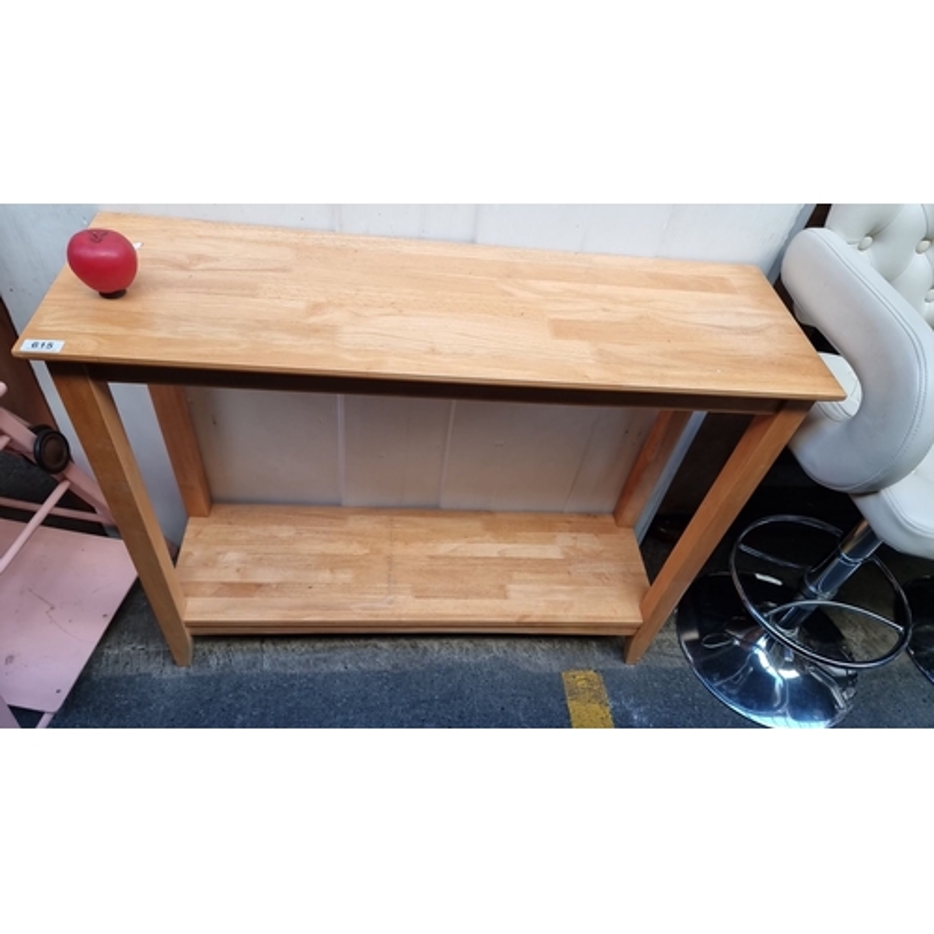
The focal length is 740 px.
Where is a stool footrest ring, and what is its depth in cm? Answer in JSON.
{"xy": [819, 602], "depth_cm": 127.8}
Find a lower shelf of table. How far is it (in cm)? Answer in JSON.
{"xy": [410, 572], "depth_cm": 135.3}
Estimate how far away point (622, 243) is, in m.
1.135
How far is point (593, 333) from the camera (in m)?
0.983
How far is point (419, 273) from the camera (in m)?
1.036
